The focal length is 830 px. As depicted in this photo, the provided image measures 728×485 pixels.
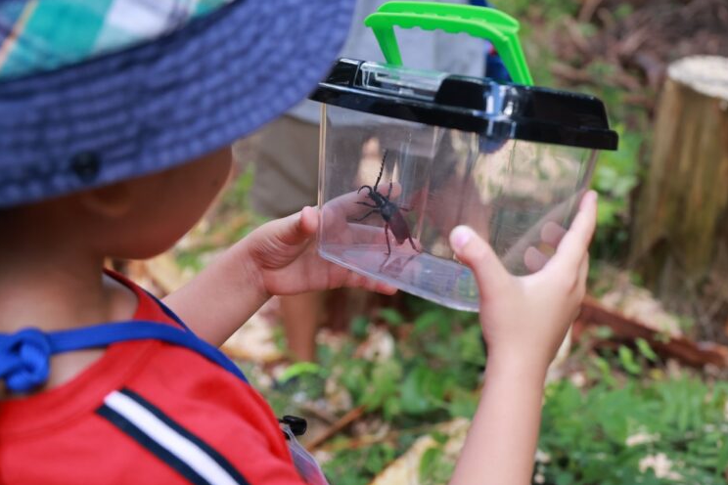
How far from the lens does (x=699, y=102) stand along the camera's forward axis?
309 centimetres

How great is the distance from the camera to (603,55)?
16.6 feet

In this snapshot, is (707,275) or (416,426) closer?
(416,426)

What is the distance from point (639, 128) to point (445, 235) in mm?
3410

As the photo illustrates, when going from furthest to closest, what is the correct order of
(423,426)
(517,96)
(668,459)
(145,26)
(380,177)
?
(423,426)
(668,459)
(380,177)
(517,96)
(145,26)

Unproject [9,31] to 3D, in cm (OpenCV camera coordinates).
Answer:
(-30, -18, 70)

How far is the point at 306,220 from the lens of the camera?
1.21 meters

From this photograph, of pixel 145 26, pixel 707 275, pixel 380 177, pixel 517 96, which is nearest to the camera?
pixel 145 26

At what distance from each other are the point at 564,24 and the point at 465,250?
16.5ft

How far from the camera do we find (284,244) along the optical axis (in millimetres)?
1247

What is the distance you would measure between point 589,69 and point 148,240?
434 centimetres

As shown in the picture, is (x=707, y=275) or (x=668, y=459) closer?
(x=668, y=459)

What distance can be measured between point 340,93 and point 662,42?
4563 mm

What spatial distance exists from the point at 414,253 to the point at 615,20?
488cm

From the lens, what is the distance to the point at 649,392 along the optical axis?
2.22m

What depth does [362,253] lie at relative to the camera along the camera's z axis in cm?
122

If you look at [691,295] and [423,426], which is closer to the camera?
[423,426]

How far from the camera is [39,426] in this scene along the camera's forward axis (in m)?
0.78

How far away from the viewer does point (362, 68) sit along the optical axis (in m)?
1.06

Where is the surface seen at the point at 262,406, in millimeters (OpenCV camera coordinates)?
(-116, 188, 945)

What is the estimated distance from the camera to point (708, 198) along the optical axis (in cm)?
308

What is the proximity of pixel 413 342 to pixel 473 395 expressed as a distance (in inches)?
18.8

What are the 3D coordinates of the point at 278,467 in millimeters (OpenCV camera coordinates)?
(-88, 232, 849)
